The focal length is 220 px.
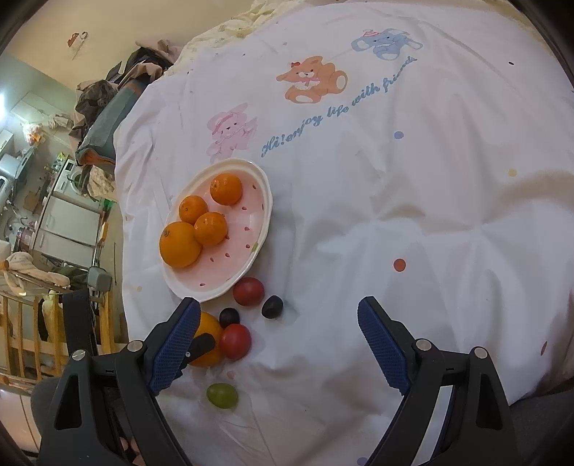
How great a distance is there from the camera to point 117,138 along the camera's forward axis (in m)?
0.465

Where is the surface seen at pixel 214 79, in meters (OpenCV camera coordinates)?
(-0.185, -0.404, 0.463)

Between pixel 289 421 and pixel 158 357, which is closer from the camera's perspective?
pixel 158 357

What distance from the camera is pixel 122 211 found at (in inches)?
18.09

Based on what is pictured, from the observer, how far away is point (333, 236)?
210mm

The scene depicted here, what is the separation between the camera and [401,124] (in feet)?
0.657

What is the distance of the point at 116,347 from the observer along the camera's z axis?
101.4 cm

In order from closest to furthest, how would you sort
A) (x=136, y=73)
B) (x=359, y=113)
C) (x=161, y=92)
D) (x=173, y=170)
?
1. (x=359, y=113)
2. (x=173, y=170)
3. (x=161, y=92)
4. (x=136, y=73)

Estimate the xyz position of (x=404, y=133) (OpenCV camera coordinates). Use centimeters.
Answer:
(12.4, -10.5, 19.7)

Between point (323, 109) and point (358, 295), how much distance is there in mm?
240

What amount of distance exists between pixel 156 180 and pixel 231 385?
1.321 ft

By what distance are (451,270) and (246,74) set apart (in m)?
0.510

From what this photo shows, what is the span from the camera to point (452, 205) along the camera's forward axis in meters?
0.160

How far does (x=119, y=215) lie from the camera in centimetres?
177.3

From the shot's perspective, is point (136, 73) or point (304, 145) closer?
point (304, 145)

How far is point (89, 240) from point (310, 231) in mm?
2774

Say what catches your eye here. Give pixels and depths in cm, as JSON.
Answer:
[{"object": "plate", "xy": [263, 201], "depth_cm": 25.9}]

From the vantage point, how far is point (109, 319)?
3.375ft
